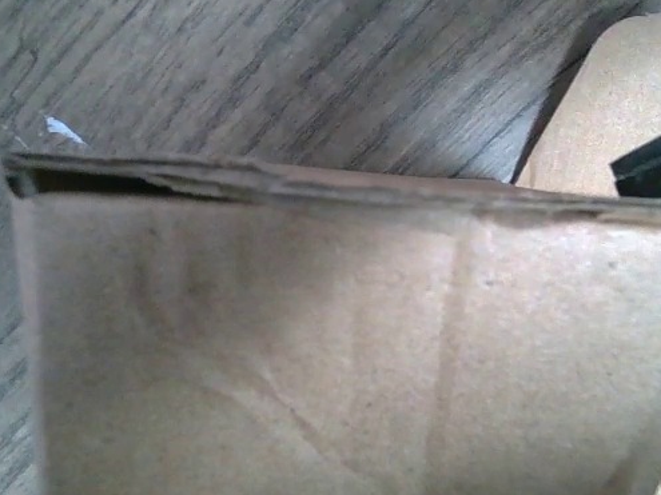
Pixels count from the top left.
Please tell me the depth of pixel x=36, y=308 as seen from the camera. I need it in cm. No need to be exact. It's 4 cm away.
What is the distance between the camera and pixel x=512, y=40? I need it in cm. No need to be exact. 13 cm, roughly.
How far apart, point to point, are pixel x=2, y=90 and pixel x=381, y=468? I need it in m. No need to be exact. It's about 0.15 m.
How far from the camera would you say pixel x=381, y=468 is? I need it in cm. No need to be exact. About 5 cm from the camera.
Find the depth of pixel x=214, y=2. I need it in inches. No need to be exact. 5 in, roughly.
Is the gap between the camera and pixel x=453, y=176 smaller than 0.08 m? No.
